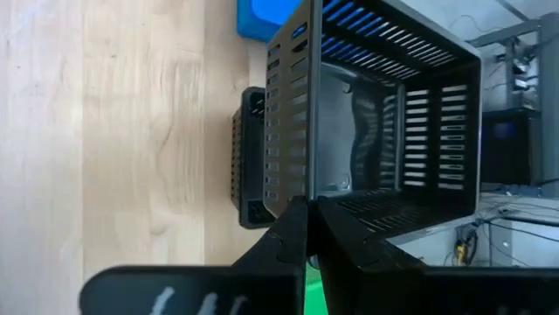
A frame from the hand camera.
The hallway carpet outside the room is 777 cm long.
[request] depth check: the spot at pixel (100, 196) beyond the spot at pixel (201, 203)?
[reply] no
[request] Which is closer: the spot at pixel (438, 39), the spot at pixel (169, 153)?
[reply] the spot at pixel (438, 39)
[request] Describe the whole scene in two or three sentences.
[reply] A black gripper is at the edge of a dark plastic basket with slotted sides, held above a light wooden table. Another dark container sits on the table, and something blue is near the top of the view. Cables and dark equipment can be seen off to the right, beyond the table.
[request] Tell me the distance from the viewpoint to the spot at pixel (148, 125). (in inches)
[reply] about 9 inches
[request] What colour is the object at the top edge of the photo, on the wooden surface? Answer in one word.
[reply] Blue
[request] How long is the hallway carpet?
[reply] The hallway carpet is 777 cm long.
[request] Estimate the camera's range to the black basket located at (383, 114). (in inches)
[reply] about 9 inches
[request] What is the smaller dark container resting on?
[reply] The wooden table
